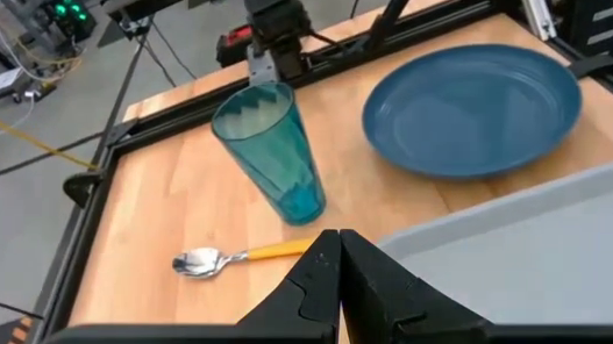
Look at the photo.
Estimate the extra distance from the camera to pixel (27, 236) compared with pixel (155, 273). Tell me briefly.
About 168.3 centimetres further away.

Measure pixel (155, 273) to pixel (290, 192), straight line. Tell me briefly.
Best guess: 22.2 centimetres.

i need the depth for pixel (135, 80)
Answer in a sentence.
Pixel (135, 80) sits about 317.0 centimetres away.

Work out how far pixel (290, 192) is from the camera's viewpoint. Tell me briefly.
Looks like 41.0 centimetres.

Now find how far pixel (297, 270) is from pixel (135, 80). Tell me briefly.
About 349.5 centimetres apart.

